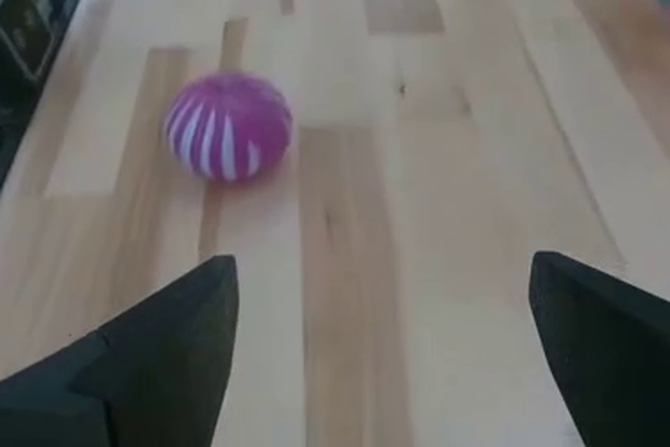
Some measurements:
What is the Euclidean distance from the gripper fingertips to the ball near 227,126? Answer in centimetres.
15.2
